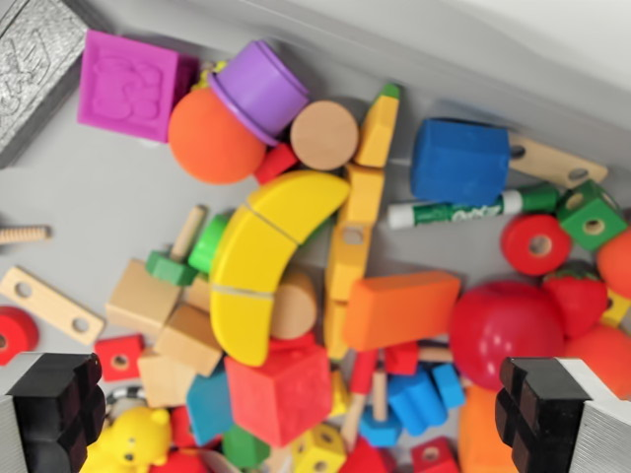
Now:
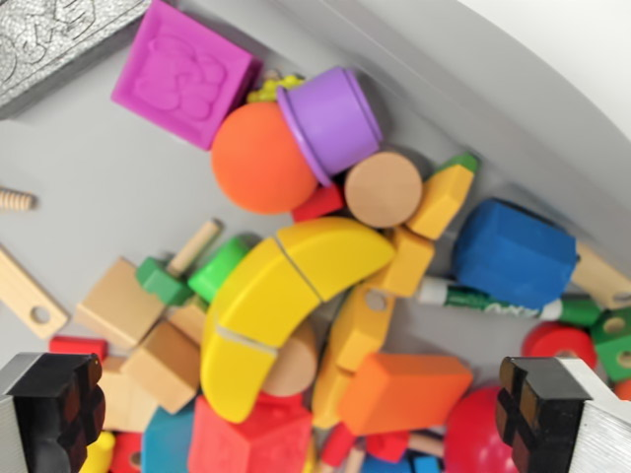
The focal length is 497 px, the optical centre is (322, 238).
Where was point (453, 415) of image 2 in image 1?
[451, 321]
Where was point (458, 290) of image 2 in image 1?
[423, 208]
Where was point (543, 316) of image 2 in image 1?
[507, 210]
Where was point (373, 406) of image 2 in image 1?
[368, 323]
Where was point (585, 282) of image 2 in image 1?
[538, 170]
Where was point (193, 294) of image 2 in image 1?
[197, 271]
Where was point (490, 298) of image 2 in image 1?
[453, 207]
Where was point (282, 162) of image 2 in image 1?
[226, 133]
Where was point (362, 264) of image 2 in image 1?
[323, 204]
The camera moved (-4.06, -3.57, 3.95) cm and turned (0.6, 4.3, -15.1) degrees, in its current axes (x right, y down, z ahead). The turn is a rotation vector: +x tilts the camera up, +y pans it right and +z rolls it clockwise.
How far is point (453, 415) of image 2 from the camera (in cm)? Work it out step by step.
In image 1: (451, 321)
Lens distortion: small
With the camera's turn undone = (451, 321) rotated by (-0.6, -4.3, 15.1) degrees = (386, 351)
Parallax in x = 386 - 453 = -67 px
Pixels from centre = 386 - 322 = 64 px
Depth = (focal length * move right - pixels from centre * move ahead) / parallax = (497 * (-4.06) - 64 * 3.95) / (-67) = (-2017.82 - 252.8) / (-67) = -2270.62 / (-67) = 33.9 cm
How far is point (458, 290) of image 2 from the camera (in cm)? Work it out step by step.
In image 1: (423, 208)
Lens distortion: small
With the camera's turn undone = (423, 208) rotated by (-0.6, -4.3, 15.1) degrees = (389, 236)
Parallax in x = 389 - 458 = -69 px
Pixels from centre = 389 - 322 = 67 px
Depth = (focal length * move right - pixels from centre * move ahead) / parallax = (497 * (-4.06) - 67 * 3.95) / (-69) = (-2017.82 - 264.65) / (-69) = -2282.47 / (-69) = 33.1 cm
